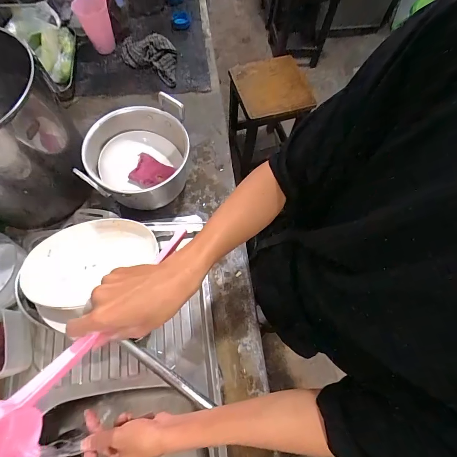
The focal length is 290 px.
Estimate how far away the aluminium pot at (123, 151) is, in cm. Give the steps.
Edge pixels: (160, 91), (160, 207)
Actual size ≈ 25.5 cm
Size in the image = 207 - 91 = 116 px
Distance = focal length * actual size / size in the image = 290 * 25.5 / 116 = 63.8 cm
